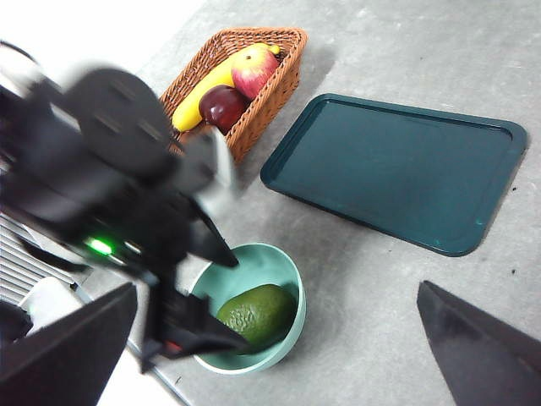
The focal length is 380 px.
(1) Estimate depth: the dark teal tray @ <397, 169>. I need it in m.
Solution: 0.420 metres.
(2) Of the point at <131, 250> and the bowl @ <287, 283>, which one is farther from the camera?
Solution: The bowl @ <287, 283>.
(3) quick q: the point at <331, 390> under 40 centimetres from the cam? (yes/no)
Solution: Yes.
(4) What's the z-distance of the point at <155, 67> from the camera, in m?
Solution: 0.792 metres.
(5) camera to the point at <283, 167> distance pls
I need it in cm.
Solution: 48.9 centimetres.
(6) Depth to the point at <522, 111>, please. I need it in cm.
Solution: 40.4 centimetres.
